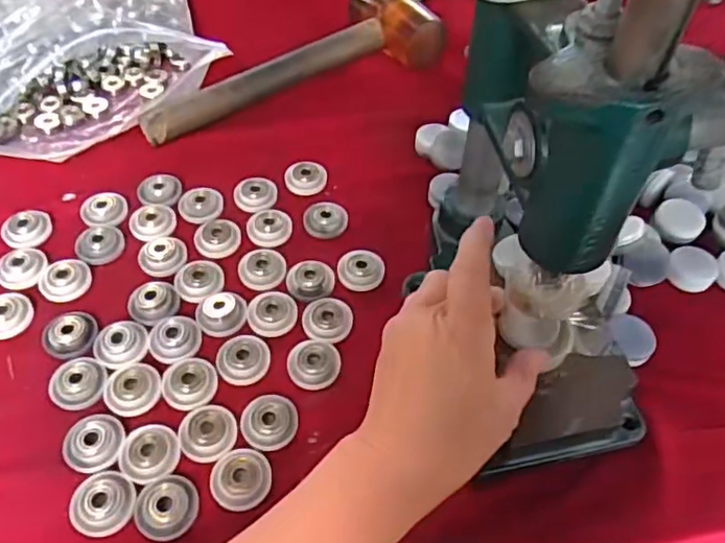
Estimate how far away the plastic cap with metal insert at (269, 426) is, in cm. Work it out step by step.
Edge pixels: (239, 423), (298, 423)
Physical size ≈ 3.6 cm
Apparent size = 298 - 239 = 59 px
Focal length ≈ 600 px
Depth = focal length · physical size / apparent size = 600 · 3.6 / 59 = 36.6 cm
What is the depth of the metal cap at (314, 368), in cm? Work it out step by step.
Edge pixels: (286, 365), (341, 365)
Physical size ≈ 3.6 cm
Apparent size = 341 - 286 = 55 px
Depth = focal length · physical size / apparent size = 600 · 3.6 / 55 = 39.3 cm
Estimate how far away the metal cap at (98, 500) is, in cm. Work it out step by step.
Edge pixels: (69, 503), (135, 503)
Physical size ≈ 3.6 cm
Apparent size = 135 - 69 = 66 px
Depth = focal length · physical size / apparent size = 600 · 3.6 / 66 = 32.7 cm
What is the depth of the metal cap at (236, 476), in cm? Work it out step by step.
Edge pixels: (241, 448), (241, 512)
Physical size ≈ 3.6 cm
Apparent size = 512 - 448 = 64 px
Depth = focal length · physical size / apparent size = 600 · 3.6 / 64 = 33.8 cm
